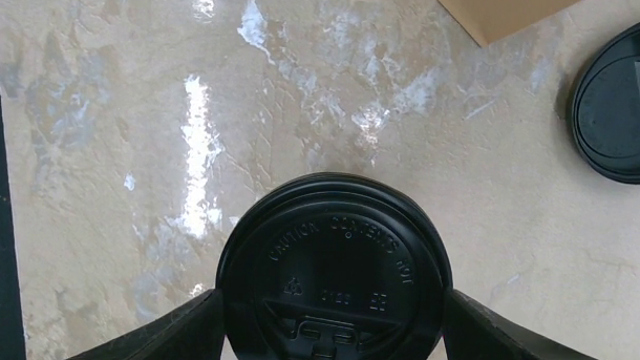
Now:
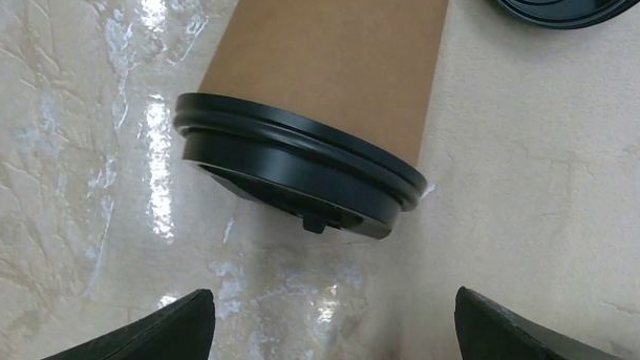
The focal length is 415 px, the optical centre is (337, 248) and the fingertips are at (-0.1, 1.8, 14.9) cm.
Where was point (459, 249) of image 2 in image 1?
[530, 319]
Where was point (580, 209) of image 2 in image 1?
[623, 298]
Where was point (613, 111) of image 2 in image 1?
out of view
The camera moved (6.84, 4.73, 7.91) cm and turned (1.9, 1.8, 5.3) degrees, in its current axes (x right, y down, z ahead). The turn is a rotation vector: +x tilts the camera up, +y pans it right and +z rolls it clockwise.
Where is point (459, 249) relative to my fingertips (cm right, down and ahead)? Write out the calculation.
In image 1: (530, 319)
Lens distortion: small
With the camera's turn undone = (530, 319) rotated by (-1.9, -1.8, -5.3) degrees = (522, 315)
Disparity in y = 315 - 249 = 66 px
Pixels from centre = 315 - 248 = 67 px
Depth = (focal length * move down - pixels from centre * move ahead) / disparity = (415 * 4.73 - 67 * 7.91) / 66 = (1962.95 - 529.97) / 66 = 1432.98 / 66 = 21.7 cm
Right of the camera = (x - centre x) * depth / focal length = (459 - 337) * 21.7 / 415 = 6.4 cm
Down from the camera = (y - centre y) * depth / focal length = (249 - 248) * 21.7 / 415 = 0.1 cm
Offset = (right, down, depth) - fingertips = (6.4, 0.1, 21.7) - (-0.1, 1.8, 14.9) = (6.5, -1.7, 6.8) cm
Between the fingers? no
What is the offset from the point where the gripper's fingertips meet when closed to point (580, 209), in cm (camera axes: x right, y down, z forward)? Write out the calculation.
In image 1: (623, 298)
Lens distortion: small
With the camera's turn undone = (623, 298) rotated by (-1.9, -1.8, -5.3) degrees = (609, 285)
Disparity in y = 285 - 209 = 76 px
Pixels from centre = 285 - 248 = 37 px
Depth = (focal length * move down - pixels from centre * move ahead) / disparity = (415 * 4.73 - 37 * 7.91) / 76 = (1962.95 - 292.67) / 76 = 1670.28 / 76 = 22.0 cm
Right of the camera ≈ 13.1 cm
Down from the camera ≈ -2.1 cm
Offset = (right, down, depth) - fingertips = (13.1, -2.1, 22.0) - (-0.1, 1.8, 14.9) = (13.2, -3.9, 7.1) cm
Between the fingers? no
